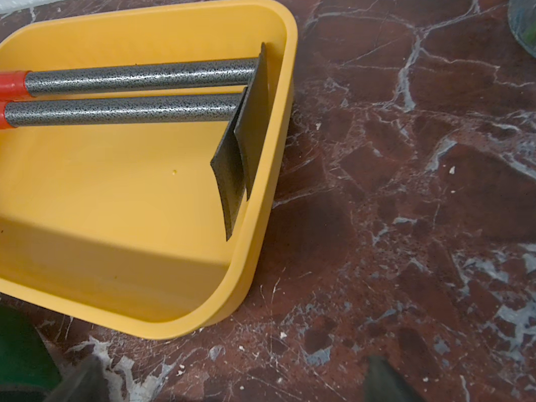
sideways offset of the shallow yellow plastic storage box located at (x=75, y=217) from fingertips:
Left by 15.4cm
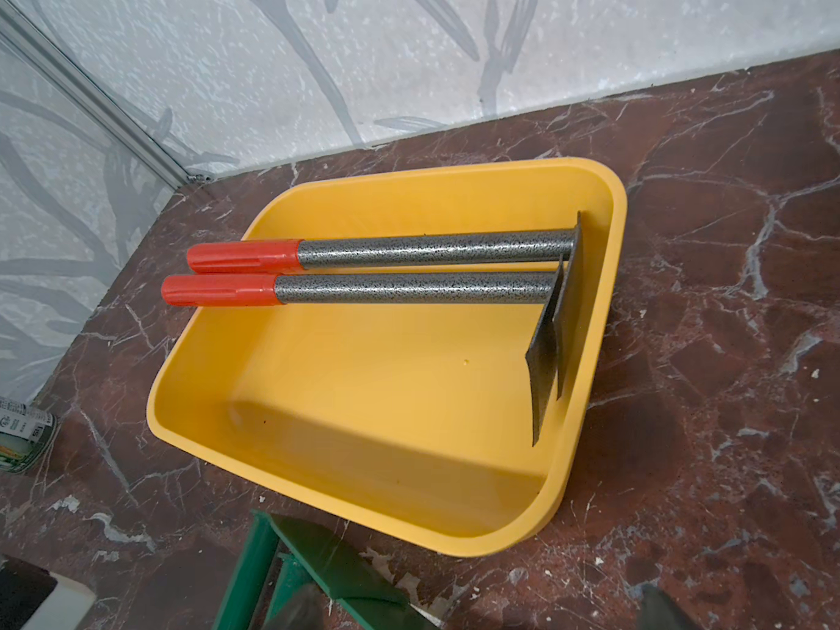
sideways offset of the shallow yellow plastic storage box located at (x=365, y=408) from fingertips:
Left by 9.5cm
